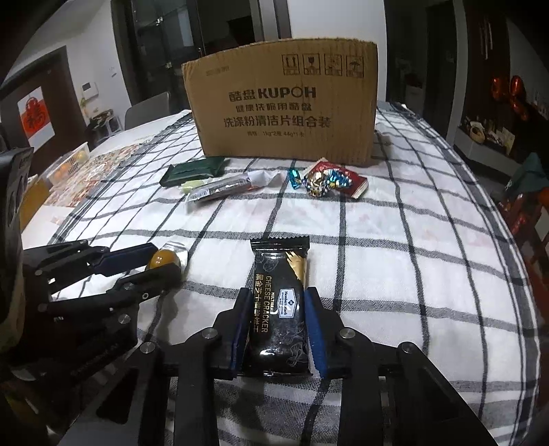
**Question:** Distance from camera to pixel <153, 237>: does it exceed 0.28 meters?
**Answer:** No

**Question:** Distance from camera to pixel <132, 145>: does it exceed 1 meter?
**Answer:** No

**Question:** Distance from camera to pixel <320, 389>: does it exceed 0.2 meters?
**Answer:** No

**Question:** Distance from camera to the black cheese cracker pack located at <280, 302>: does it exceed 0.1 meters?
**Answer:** Yes

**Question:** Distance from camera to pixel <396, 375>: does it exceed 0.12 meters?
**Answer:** No

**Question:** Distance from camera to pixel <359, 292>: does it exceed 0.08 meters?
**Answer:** Yes

